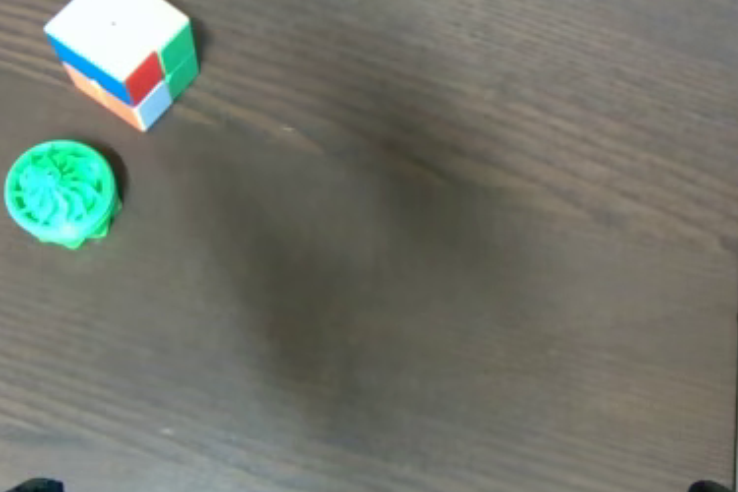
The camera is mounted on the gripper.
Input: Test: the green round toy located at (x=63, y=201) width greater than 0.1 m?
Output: No
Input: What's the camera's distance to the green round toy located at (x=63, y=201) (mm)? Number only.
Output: 314
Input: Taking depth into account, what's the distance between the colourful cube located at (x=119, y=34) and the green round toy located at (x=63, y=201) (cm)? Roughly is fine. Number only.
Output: 9
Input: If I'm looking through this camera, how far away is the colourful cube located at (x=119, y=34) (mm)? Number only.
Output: 311
